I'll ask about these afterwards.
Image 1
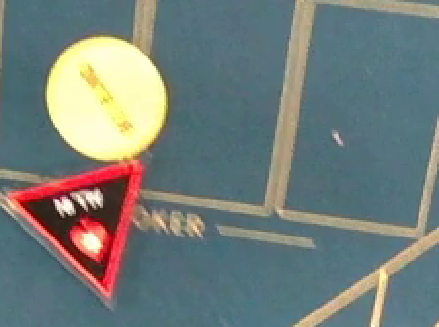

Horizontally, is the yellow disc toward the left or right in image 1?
left

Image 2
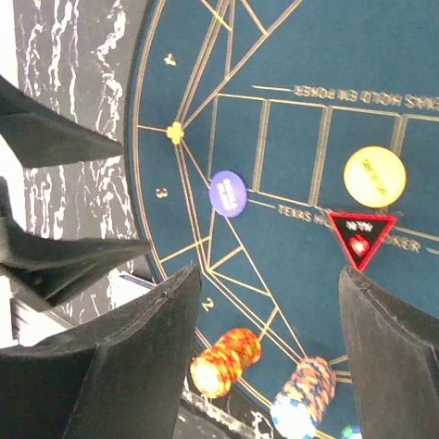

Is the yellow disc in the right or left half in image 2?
right

